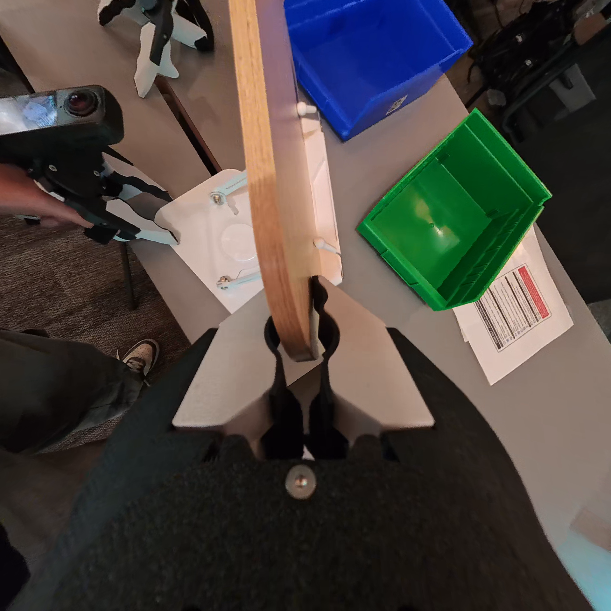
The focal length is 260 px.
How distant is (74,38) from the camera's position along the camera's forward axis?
0.395 m

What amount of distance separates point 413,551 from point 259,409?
0.042 meters

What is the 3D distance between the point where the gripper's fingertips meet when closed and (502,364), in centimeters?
54.3

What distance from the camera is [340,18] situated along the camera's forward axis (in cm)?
48.9

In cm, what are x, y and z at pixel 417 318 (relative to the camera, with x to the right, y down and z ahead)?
(20.7, 2.4, 47.4)

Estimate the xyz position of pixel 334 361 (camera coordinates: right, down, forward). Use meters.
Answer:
(0.009, 0.018, 0.081)

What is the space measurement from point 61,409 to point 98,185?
0.421 metres

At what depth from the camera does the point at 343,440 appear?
1.237 ft

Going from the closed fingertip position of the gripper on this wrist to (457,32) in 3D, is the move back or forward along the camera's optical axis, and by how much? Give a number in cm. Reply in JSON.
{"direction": "forward", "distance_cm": 32.3}

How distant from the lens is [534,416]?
50.7cm

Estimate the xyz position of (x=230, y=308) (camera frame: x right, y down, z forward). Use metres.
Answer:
(-0.114, 0.005, 0.390)

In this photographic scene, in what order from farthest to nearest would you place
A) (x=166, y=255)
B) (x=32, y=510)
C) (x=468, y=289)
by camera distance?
(x=468, y=289), (x=166, y=255), (x=32, y=510)

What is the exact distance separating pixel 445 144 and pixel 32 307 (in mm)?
1429

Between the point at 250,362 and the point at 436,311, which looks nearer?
the point at 250,362

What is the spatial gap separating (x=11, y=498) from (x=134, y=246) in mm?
294

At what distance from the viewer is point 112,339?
1.024m

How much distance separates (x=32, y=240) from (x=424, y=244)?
140.5 centimetres

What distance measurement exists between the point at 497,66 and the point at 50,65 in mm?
2546

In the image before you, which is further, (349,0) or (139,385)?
(139,385)

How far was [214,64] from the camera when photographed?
1.473 ft

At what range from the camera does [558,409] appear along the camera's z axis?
525 millimetres

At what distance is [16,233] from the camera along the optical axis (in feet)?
3.268

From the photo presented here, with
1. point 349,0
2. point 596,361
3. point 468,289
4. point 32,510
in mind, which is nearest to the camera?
point 32,510

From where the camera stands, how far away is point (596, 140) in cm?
58.3

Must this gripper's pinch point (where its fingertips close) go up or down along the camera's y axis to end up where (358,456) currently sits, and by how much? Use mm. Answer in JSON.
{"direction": "down", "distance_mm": 48}

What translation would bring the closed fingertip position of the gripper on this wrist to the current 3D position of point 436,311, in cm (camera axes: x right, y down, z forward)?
(24.9, 2.6, 33.4)
